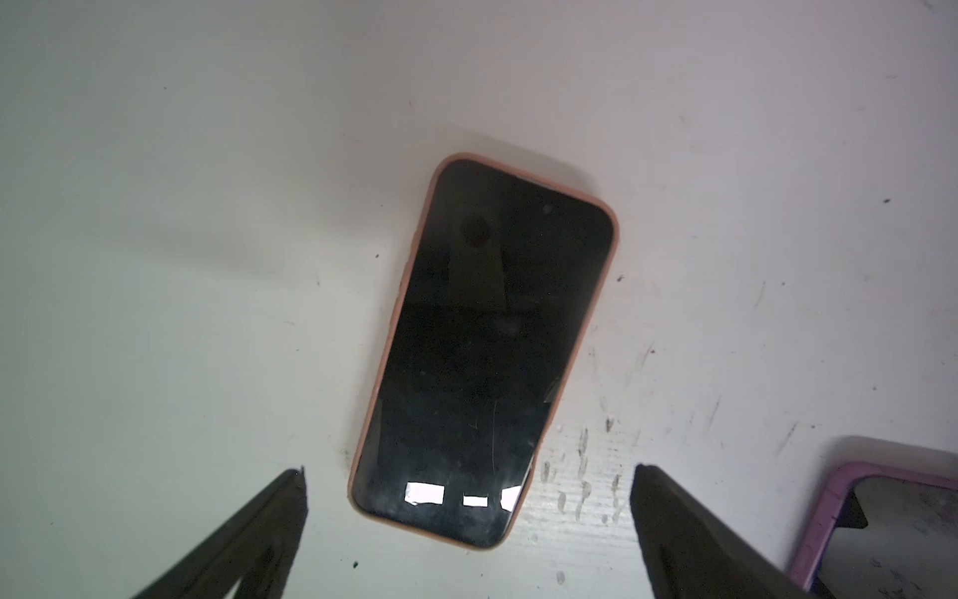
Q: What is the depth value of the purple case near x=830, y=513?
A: 14.9 centimetres.
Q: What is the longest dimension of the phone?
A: 14.9 centimetres.
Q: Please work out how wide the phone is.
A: 7.5 centimetres.
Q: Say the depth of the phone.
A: 13.8 centimetres.
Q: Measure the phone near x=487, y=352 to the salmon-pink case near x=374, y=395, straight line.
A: 5.0 centimetres.
